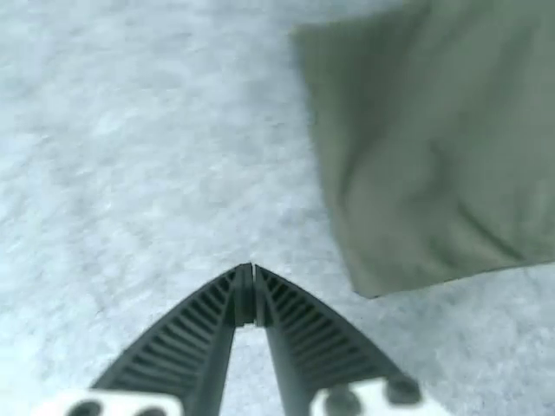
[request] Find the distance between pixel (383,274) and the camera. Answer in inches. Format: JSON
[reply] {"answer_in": 9.4}
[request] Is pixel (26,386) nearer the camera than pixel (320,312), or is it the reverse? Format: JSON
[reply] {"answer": "pixel (320,312)"}
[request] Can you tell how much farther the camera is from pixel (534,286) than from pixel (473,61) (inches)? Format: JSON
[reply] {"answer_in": 1.8}
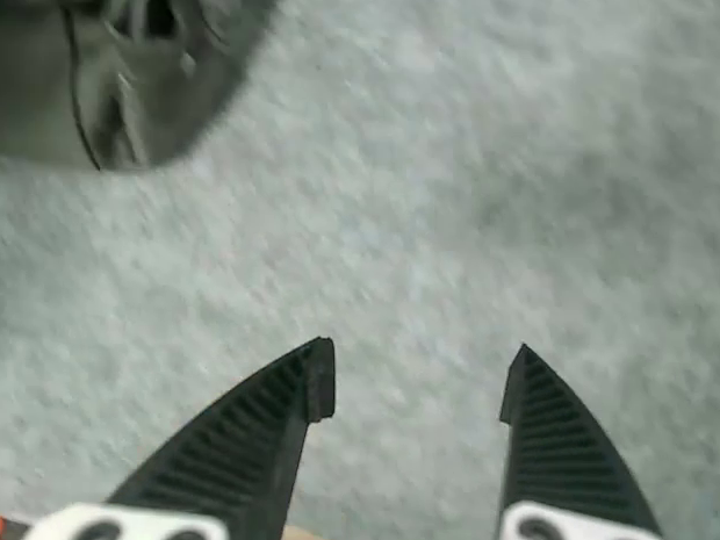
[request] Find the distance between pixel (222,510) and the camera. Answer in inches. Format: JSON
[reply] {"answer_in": 3.1}
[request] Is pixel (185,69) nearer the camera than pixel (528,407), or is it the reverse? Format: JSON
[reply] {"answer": "pixel (528,407)"}
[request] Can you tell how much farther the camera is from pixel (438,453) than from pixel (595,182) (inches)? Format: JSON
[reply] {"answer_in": 1.7}
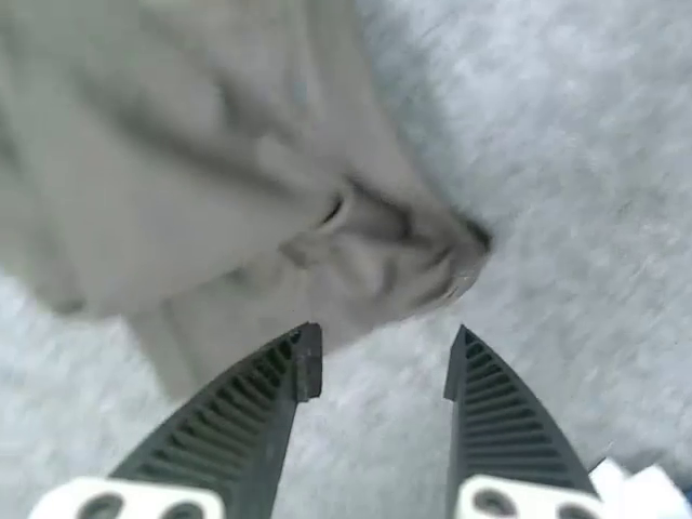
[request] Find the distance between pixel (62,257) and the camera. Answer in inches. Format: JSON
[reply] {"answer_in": 8.5}
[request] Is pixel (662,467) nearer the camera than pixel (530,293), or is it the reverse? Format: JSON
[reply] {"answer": "pixel (530,293)"}
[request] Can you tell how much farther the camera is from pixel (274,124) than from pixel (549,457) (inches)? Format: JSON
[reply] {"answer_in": 4.8}
